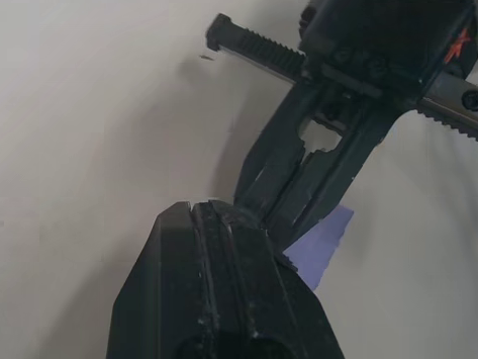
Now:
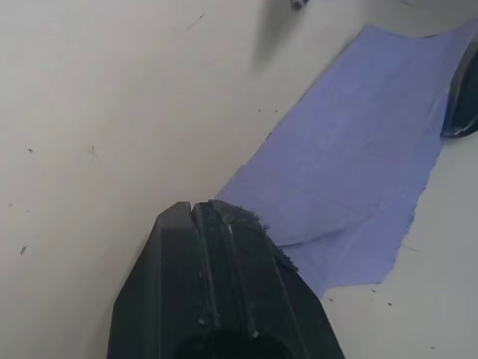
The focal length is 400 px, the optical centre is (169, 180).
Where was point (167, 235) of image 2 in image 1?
on the gripper
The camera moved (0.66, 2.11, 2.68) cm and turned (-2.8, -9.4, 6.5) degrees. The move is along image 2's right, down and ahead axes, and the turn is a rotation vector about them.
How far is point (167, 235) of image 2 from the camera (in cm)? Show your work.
Same point in image 1: it moves with the camera, so can't triangulate
Depth by eye ≈ 7.2 cm
